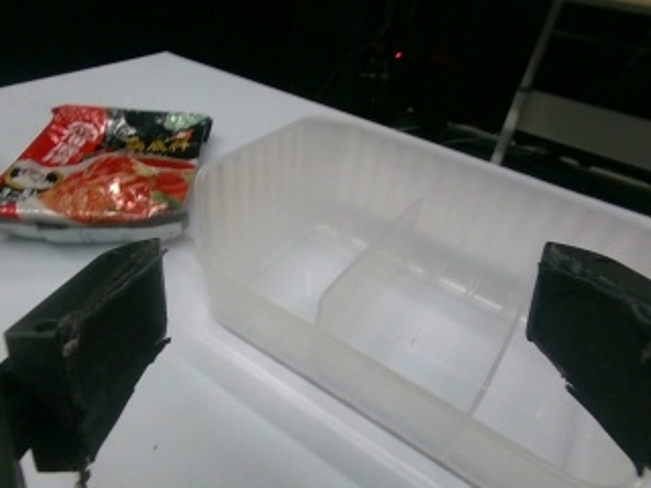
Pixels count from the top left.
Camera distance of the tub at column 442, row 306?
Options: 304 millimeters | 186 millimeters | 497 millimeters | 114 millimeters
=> 304 millimeters
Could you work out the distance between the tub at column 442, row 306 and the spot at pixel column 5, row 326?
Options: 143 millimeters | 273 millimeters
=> 273 millimeters
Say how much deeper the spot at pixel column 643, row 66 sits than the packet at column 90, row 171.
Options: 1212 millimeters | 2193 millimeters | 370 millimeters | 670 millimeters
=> 1212 millimeters
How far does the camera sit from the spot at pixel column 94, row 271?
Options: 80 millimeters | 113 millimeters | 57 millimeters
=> 80 millimeters
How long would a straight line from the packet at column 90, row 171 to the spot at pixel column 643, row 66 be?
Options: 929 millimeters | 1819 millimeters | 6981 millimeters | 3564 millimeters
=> 1819 millimeters
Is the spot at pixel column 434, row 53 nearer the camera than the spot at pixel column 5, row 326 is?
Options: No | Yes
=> No
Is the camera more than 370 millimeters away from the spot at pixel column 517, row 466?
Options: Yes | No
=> No
